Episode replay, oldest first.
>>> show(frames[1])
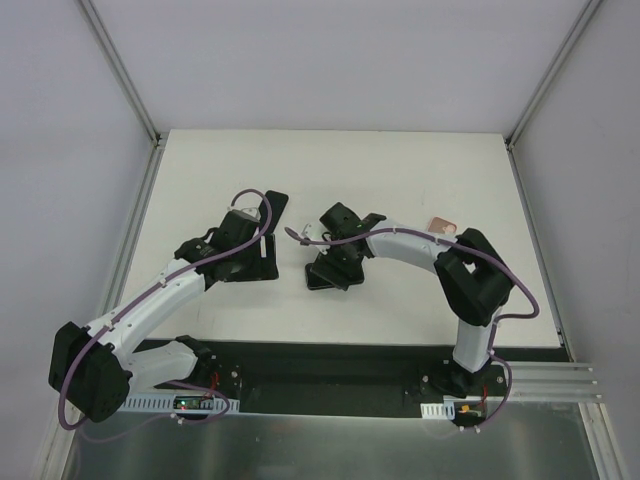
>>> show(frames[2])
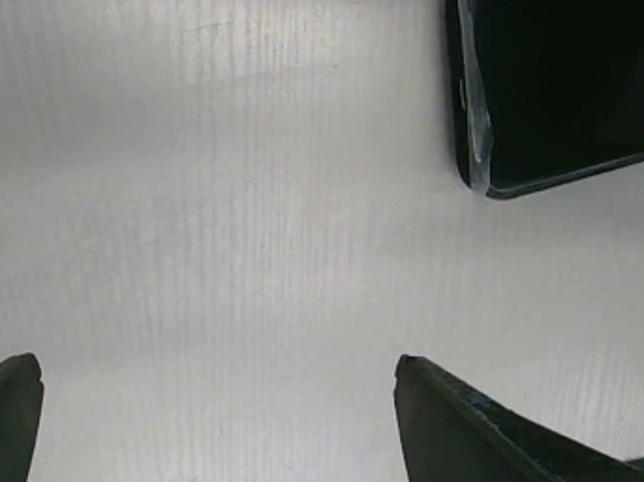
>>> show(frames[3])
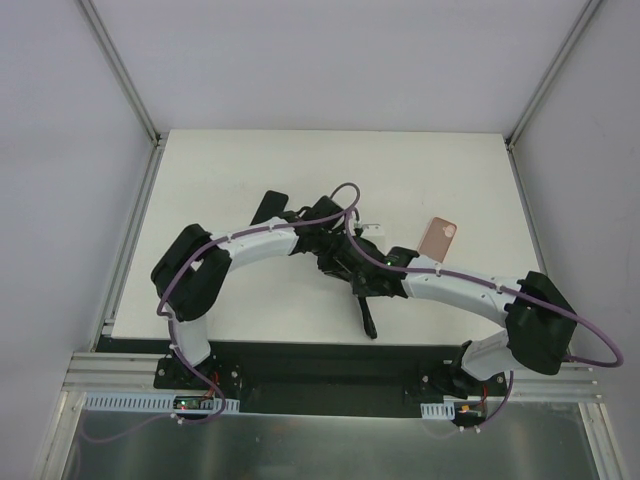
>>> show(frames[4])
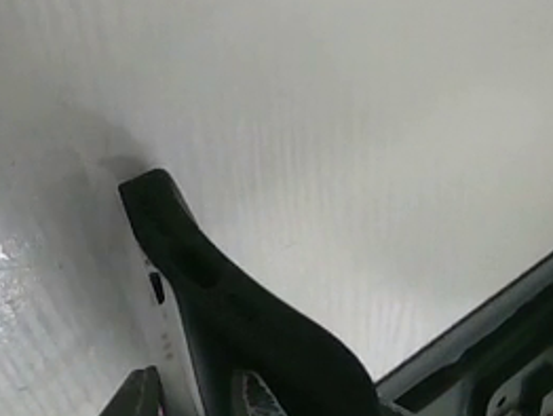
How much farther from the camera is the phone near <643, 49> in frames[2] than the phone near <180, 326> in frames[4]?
3.9 in
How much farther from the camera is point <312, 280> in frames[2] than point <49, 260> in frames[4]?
2.7 in
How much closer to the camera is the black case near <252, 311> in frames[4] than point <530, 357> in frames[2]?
5.8 in
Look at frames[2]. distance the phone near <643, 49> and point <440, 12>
2.8 in
